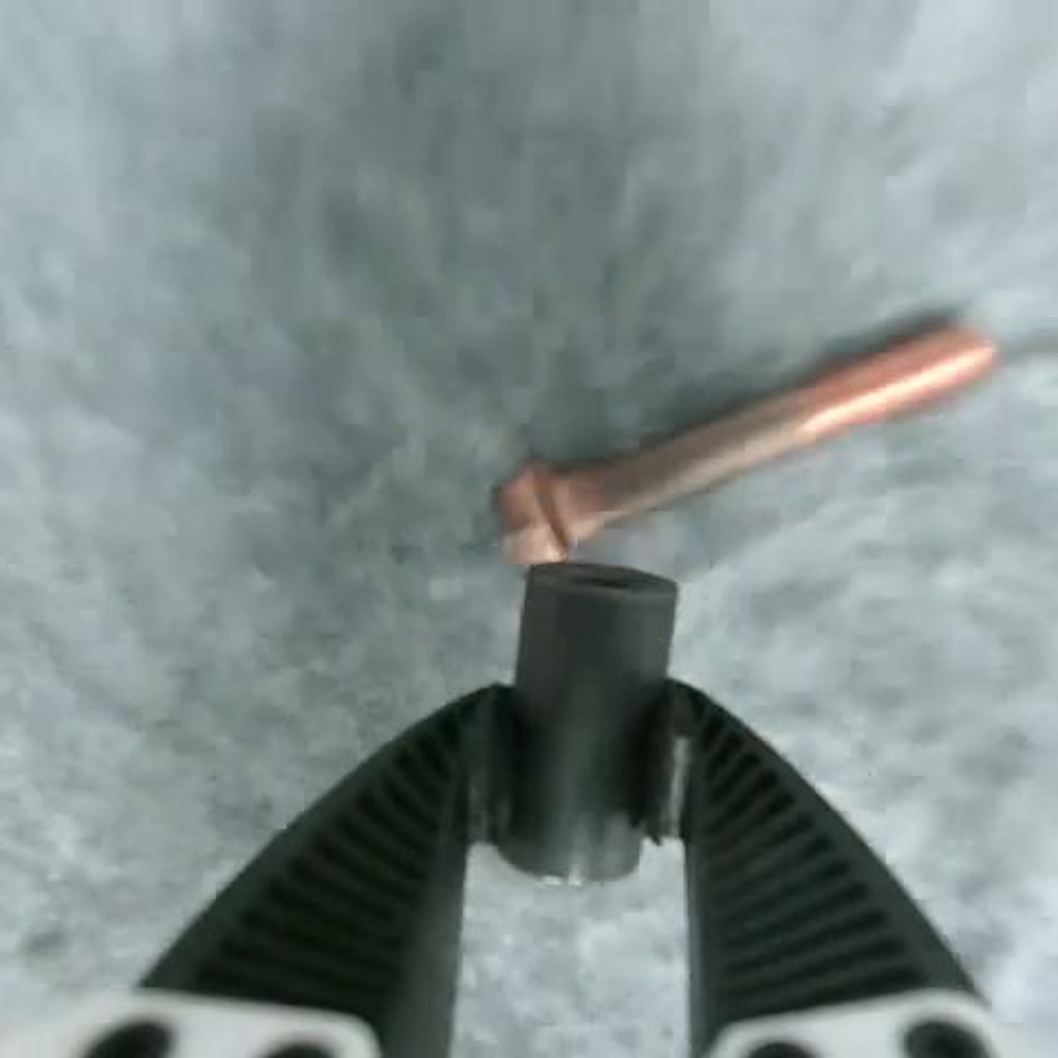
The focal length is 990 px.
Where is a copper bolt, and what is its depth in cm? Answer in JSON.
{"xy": [748, 441], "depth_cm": 14.2}
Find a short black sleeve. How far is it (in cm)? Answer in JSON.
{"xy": [594, 653], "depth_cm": 11.8}
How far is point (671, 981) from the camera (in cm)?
15.9
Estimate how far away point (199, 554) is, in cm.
15.5
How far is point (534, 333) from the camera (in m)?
0.150
